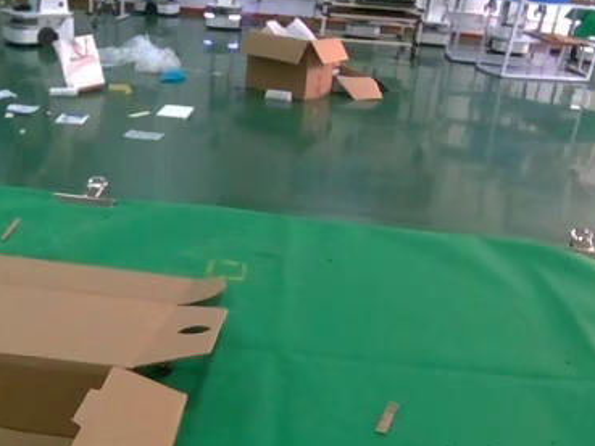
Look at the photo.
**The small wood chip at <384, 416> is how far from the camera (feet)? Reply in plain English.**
Estimated at 1.5 feet.

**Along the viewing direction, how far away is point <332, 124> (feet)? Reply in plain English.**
The depth is 12.8 feet.

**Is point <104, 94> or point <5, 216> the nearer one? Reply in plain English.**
The closer one is point <5, 216>.

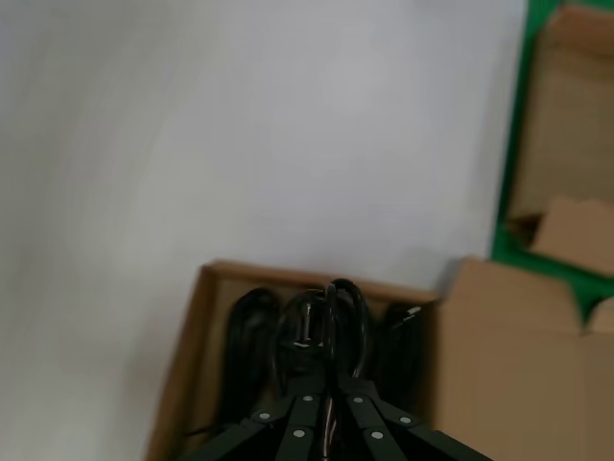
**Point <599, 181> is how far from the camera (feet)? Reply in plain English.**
Estimated at 1.3 feet.

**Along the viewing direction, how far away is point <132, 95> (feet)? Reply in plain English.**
The depth is 1.1 feet.

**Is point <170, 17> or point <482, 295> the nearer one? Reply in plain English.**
The closer one is point <482, 295>.

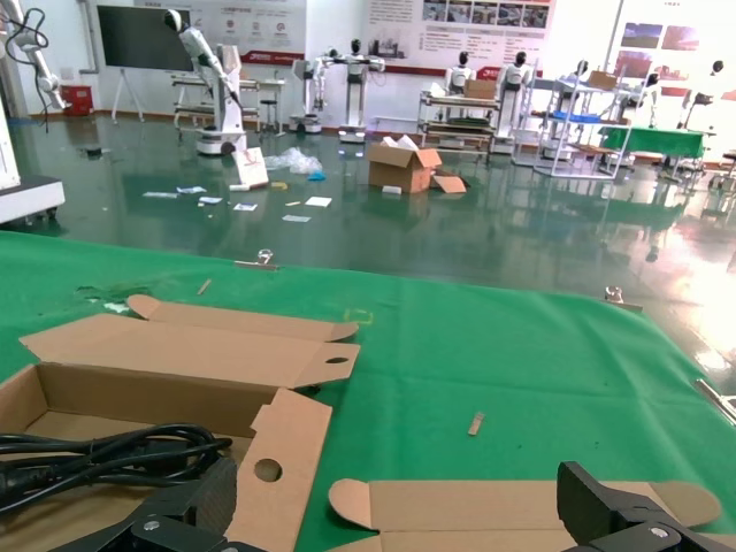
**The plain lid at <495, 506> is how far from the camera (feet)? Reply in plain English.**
Estimated at 1.2 feet.

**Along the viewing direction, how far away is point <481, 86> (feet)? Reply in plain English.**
The depth is 17.7 feet.

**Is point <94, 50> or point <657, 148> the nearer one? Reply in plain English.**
The closer one is point <657, 148>.

